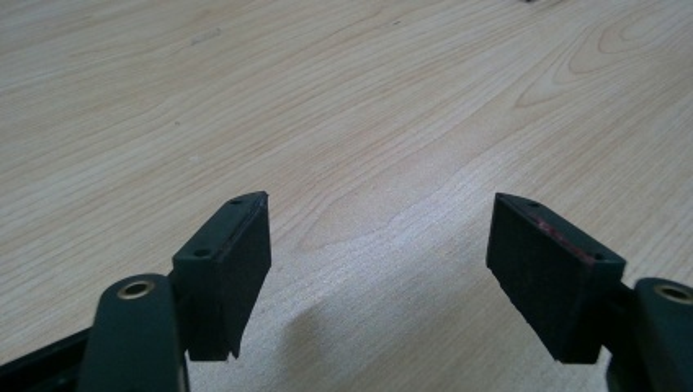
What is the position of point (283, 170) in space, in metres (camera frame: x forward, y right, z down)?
(0.157, -0.027, -0.011)

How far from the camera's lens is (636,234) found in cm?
12.7

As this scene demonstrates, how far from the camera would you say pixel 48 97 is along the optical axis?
0.206 m

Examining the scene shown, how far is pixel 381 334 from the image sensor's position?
4.34 inches

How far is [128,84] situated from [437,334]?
21.7 cm

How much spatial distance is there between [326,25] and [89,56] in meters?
0.160

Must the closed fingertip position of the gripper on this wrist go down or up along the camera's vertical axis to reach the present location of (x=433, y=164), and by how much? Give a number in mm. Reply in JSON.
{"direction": "up", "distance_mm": 20}

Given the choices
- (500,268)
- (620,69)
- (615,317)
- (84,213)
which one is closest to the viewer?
(615,317)

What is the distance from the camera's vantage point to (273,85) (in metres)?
0.199

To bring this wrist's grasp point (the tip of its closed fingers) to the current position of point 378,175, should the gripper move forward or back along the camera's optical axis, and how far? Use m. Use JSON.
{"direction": "forward", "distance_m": 0.039}

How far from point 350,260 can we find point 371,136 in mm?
66

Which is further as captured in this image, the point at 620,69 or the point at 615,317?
the point at 620,69

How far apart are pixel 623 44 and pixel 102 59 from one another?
0.322 metres

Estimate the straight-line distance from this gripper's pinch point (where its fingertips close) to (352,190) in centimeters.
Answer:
3.7

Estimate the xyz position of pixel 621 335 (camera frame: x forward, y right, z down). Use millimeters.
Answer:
(63, 50, 25)

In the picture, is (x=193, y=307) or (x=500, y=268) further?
(x=500, y=268)

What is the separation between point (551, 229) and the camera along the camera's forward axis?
7.5cm

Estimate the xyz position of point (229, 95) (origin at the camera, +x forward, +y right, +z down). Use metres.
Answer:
(0.196, -0.064, -0.056)

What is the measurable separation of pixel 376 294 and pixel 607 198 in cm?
9.9

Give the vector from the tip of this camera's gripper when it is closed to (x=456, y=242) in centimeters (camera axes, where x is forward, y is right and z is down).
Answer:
(1.7, 3.0, 1.1)

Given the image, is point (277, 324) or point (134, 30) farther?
point (134, 30)

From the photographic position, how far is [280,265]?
0.419ft

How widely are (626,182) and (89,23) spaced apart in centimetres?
35.3

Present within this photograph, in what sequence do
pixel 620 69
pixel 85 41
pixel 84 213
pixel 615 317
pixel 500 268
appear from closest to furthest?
pixel 615 317 → pixel 500 268 → pixel 84 213 → pixel 620 69 → pixel 85 41

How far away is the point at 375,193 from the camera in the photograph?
146 mm

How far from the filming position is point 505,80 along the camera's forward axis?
189 millimetres

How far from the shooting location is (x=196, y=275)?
0.067 metres
